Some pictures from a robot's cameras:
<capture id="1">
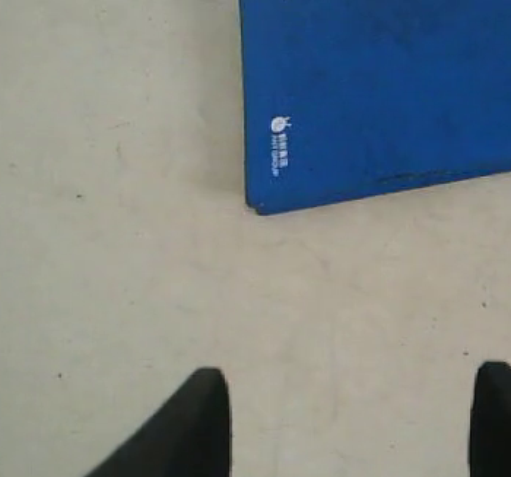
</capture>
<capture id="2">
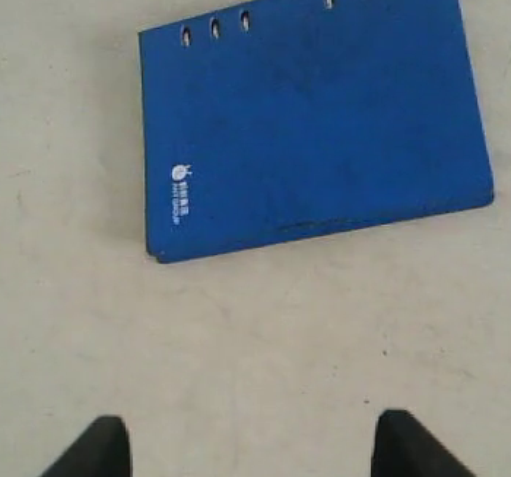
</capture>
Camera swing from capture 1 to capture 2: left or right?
right
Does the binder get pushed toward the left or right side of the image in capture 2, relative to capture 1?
left
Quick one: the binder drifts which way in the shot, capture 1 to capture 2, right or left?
left
